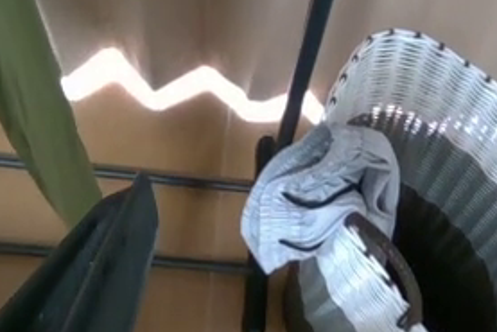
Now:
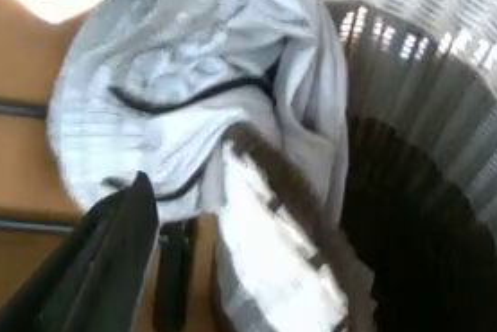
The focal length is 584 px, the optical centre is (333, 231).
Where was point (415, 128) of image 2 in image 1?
[431, 190]
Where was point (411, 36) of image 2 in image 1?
[430, 130]
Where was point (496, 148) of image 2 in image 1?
[488, 207]
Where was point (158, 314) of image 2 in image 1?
[246, 326]
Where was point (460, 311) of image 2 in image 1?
[464, 321]
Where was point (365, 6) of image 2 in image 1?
[398, 111]
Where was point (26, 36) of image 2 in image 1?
[146, 124]
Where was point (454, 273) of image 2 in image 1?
[460, 294]
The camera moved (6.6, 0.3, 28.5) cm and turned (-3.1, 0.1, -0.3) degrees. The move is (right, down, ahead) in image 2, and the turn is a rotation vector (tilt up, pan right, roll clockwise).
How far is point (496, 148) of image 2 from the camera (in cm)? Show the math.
Same point in image 1: (488, 207)
Lens distortion: small
Without the rotation = (488, 207) rotated by (3.1, -0.1, 0.3) degrees = (488, 176)
Shift in y = 176 - 148 = 28 px
Pixels from centre = 176 - 231 = -55 px
Depth = (focal length * move down - pixels from centre * move ahead) / shift = (584 * 0.3 - (-55) * 28.5) / 28 = (175.2 - (-1567.5)) / 28 = 1742.7 / 28 = 62.2 cm
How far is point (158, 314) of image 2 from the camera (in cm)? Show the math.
Same point in image 1: (246, 326)
Lens distortion: small
Without the rotation = (246, 326) rotated by (3.1, -0.1, 0.3) degrees = (245, 293)
Shift in x = 245 - 158 = 87 px
Pixels from centre = 245 - 333 = -88 px
Depth = (focal length * move right - pixels from centre * move ahead) / shift = (584 * 6.6 - (-88) * 28.5) / 87 = (3854.4 - (-2508)) / 87 = 6362.4 / 87 = 73.1 cm
